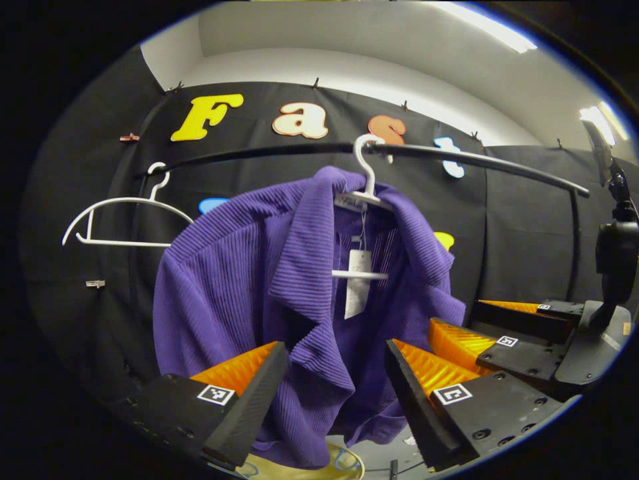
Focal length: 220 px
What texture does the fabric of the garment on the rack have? Ribbed, like corduroy
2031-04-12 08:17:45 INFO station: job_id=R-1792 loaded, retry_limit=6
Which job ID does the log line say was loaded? The log line says job R-1792 was loaded.
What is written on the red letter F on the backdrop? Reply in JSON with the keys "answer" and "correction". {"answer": null, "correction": "The letter F is yellow, not red, and no writing can be seen on it."}
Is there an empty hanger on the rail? Yes, on the left
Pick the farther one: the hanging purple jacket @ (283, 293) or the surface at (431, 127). The surface at (431, 127)
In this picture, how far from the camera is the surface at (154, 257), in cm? 59.0 centimeters
